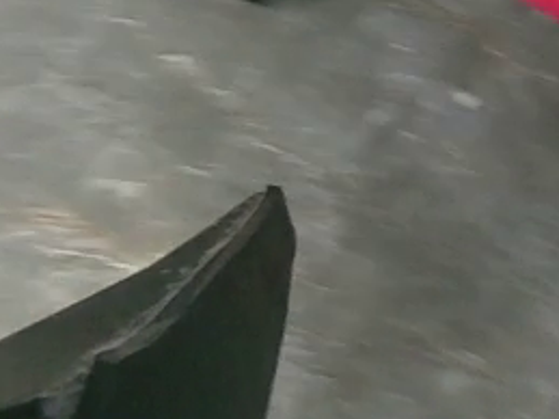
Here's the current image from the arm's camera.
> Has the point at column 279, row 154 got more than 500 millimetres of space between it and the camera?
Nope
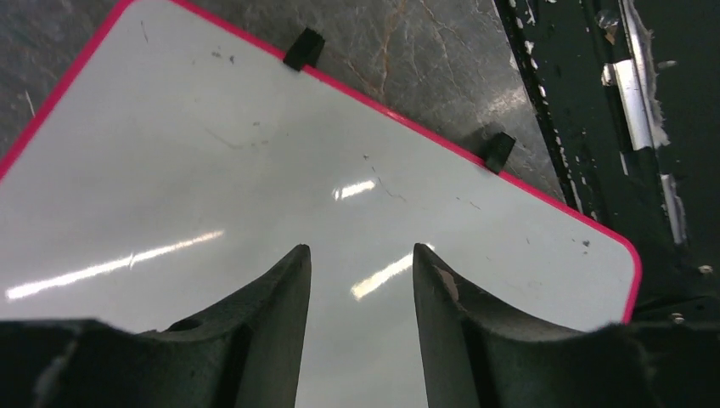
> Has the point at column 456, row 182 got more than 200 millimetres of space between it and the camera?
Yep
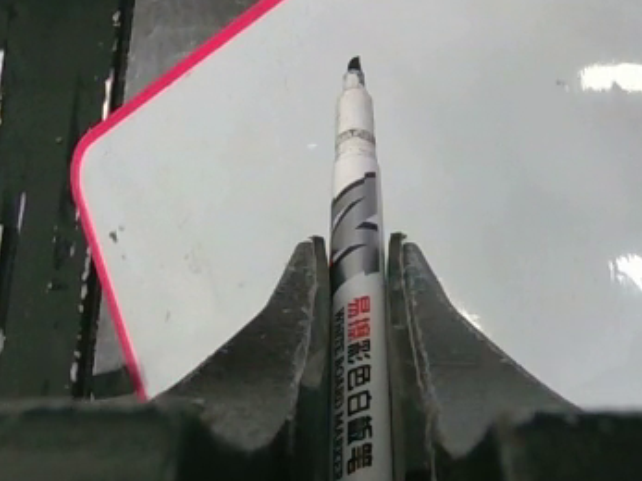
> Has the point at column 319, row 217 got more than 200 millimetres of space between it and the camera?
Yep
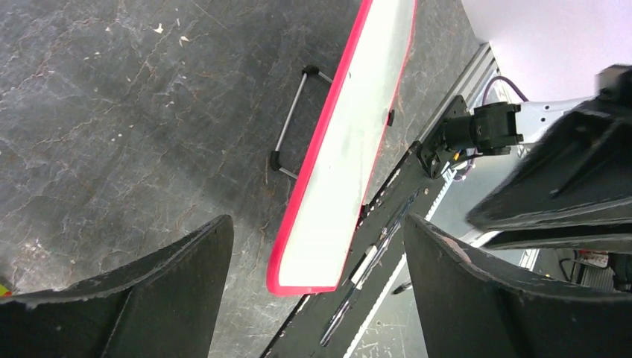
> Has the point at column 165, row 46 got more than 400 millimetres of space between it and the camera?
Nope
